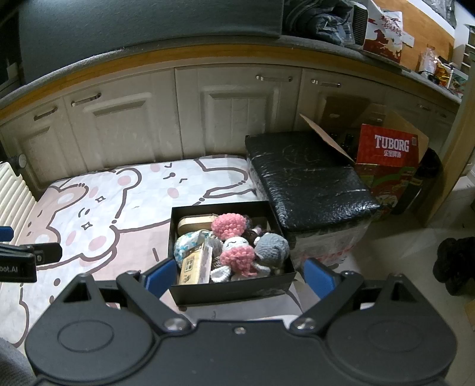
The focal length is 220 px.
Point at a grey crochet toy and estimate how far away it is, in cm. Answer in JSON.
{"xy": [271, 249], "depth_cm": 33.3}
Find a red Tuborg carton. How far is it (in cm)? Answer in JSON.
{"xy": [391, 150], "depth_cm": 51.7}
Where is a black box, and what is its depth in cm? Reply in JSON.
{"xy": [271, 286], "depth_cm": 33.7}
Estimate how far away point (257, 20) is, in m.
0.383
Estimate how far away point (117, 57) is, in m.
0.379
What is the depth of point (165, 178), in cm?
59.4
